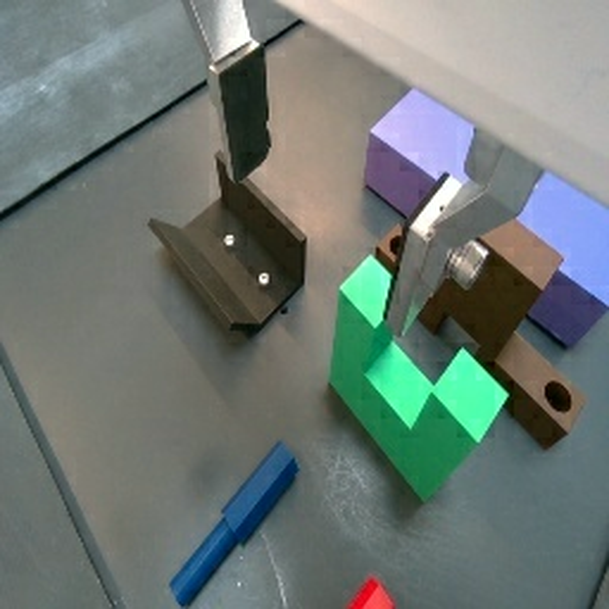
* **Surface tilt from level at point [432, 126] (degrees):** 0
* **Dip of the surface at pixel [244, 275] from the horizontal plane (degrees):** 1
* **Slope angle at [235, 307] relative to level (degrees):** 51
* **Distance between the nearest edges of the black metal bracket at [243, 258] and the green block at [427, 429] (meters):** 0.068
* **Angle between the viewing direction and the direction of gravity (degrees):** 34
